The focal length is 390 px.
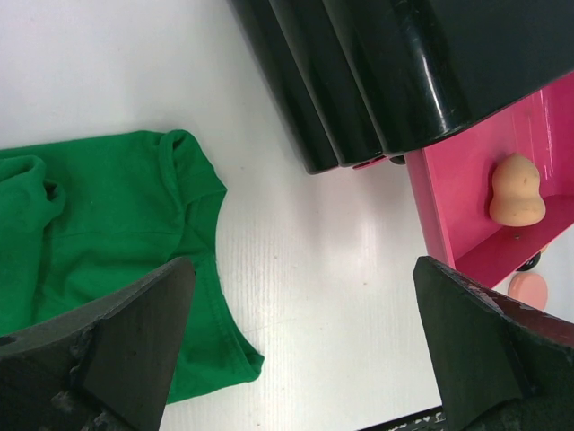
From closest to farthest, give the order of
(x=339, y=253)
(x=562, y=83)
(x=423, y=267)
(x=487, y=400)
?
1. (x=487, y=400)
2. (x=423, y=267)
3. (x=562, y=83)
4. (x=339, y=253)

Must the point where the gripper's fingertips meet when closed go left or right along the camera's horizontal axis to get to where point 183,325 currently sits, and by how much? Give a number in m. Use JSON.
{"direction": "left", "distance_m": 0.043}

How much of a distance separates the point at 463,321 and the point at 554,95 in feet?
0.941

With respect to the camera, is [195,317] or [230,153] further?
[230,153]

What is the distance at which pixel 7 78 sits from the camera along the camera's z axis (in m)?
0.286

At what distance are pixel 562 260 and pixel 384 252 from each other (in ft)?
0.978

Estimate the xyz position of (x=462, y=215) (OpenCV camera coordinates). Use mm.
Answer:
(132, 0, 283)

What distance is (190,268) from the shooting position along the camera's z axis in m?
0.149

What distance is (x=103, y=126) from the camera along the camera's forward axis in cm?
30.8

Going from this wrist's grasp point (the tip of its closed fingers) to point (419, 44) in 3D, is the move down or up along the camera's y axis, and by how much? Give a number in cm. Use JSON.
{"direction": "up", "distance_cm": 11.0}

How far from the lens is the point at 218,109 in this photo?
341 millimetres

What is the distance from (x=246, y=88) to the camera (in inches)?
13.77

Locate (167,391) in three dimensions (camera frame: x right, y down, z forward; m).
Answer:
(-0.037, 0.055, 0.123)

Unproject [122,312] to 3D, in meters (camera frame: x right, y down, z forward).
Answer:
(-0.039, 0.023, 0.094)

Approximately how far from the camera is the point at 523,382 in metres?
0.072

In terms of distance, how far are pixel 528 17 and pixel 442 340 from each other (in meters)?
0.214

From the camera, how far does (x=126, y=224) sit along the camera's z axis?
29.9 centimetres

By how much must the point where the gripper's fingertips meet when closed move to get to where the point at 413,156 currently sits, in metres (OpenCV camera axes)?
(0.072, -0.055, 0.087)

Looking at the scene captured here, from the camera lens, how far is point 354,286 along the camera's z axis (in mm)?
390

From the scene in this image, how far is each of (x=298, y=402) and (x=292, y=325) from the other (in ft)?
0.245

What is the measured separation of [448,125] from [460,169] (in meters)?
0.081

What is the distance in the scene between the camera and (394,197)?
40.7 cm

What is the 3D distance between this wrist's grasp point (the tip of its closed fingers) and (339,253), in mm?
240

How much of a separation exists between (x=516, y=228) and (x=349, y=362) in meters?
0.203

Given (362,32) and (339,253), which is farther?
(339,253)

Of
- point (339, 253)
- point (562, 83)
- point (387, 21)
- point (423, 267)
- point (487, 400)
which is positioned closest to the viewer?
point (487, 400)

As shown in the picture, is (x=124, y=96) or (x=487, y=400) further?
(x=124, y=96)
